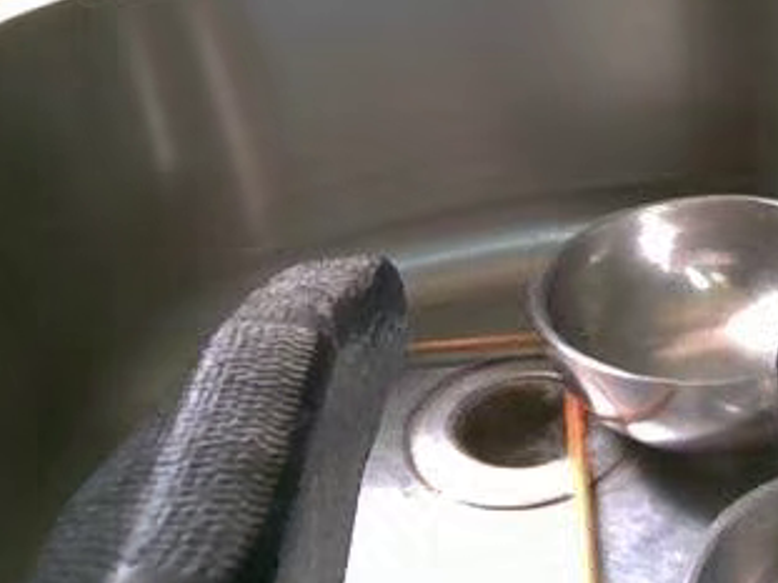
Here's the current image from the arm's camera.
Question: To move the small steel bowl @ (x=664, y=306) onto the spot where the sink drain @ (x=486, y=439) is, which way and how far in camera left/right, up/down and forward/back?
Answer: 8.4 cm left, 6.3 cm down, 0.1 cm forward

Question: In this gripper camera view, is the sink drain too wide to fit between fingers that open to 3 cm?
Answer: yes

